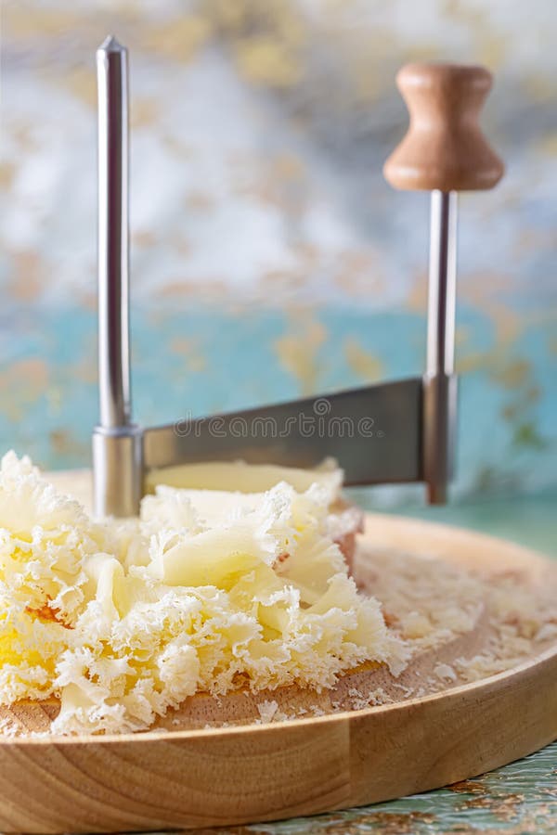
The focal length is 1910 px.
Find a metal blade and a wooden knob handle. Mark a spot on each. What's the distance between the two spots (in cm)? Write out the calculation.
Metal blade: pixel (310, 433), depth ~ 62.4 cm
Wooden knob handle: pixel (444, 131), depth ~ 60.9 cm
Difference across the image ~ 10.6 cm
Depth difference = 62.4 - 60.9 = 1.5 cm
Straight-line distance = sqrt(difference across the image**2 + depth difference**2) = sqrt(10.6**2 + 1.5**2) = 10.7 cm
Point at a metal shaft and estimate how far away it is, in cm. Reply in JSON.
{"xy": [115, 297], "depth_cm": 58.7}
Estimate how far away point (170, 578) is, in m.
0.511
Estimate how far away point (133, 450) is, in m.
0.592
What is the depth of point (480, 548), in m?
0.662
